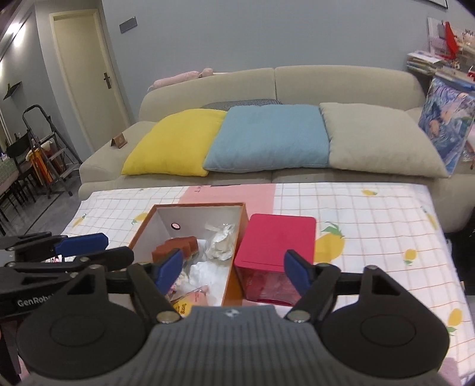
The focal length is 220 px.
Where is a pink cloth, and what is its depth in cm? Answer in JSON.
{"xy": [258, 196], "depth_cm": 64.0}
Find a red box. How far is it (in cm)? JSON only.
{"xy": [269, 235], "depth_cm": 36.2}
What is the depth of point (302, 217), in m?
0.379
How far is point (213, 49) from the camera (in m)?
1.265
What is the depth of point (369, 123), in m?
0.650
